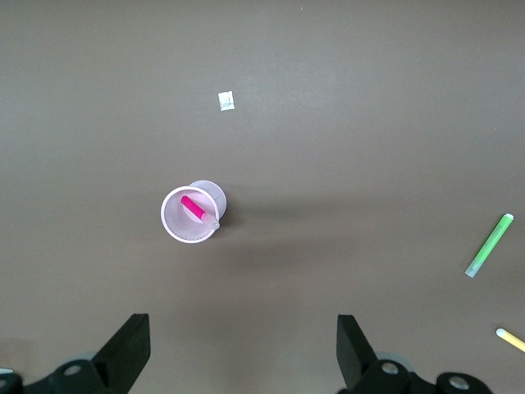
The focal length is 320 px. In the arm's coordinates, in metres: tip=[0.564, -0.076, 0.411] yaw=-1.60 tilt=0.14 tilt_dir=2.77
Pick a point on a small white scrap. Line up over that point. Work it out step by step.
Small white scrap: at (227, 100)
Going straight down, the gripper lands at: (269, 185)
Offset right in the image ≈ -0.070 m
Offset up in the image ≈ 0.148 m
Image right, in the arm's axes = (cos(yaw), sin(yaw)) = (cos(-1.60), sin(-1.60)) = (-0.029, -1.000)
Image up, in the arm's axes = (-sin(yaw), cos(yaw)) = (1.000, -0.029)
Move = offset right × image right + offset up × image up = -0.070 × (-0.029, -1.000) + 0.148 × (1.000, -0.029) = (0.150, 0.066) m
Target = tip + move = (0.564, -0.076) + (0.150, 0.066) = (0.714, -0.010) m
Distance to move = √(0.150² + 0.066²) = 0.164 m
Lined up before the move (within 0.02 m)? 0.164 ≥ 0.02, so no
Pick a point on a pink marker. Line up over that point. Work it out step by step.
Pink marker: at (194, 208)
Going straight down, the gripper lands at: (269, 185)
Offset right in the image ≈ -0.126 m
Offset up in the image ≈ -0.030 m
Image right, in the arm's axes = (cos(yaw), sin(yaw)) = (cos(-1.60), sin(-1.60)) = (-0.029, -1.000)
Image up, in the arm's axes = (-sin(yaw), cos(yaw)) = (1.000, -0.029)
Move = offset right × image right + offset up × image up = -0.126 × (-0.029, -1.000) + (-0.030) × (1.000, -0.029) = (-0.026, 0.127) m
Target = tip + move = (0.564, -0.076) + (-0.026, 0.127) = (0.538, 0.051) m
Distance to move = √((-0.026)² + 0.127²) = 0.130 m
Lined up before the move (within 0.02 m)? 0.130 ≥ 0.02, so no
